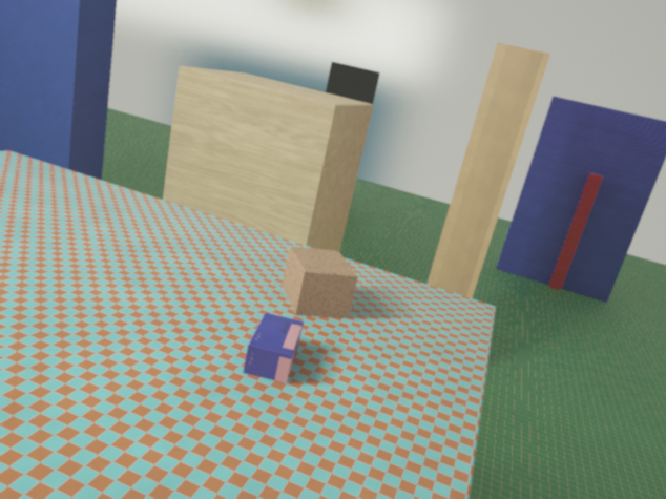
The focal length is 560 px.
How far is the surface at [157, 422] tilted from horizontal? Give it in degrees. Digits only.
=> 0
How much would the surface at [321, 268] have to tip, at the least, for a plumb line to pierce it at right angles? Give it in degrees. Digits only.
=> 1
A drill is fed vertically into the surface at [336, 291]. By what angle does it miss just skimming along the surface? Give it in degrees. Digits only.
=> 0
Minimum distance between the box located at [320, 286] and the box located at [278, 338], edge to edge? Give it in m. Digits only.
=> 0.077
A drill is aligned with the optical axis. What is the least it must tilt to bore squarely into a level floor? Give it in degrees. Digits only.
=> 72
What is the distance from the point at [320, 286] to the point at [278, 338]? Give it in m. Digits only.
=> 0.141
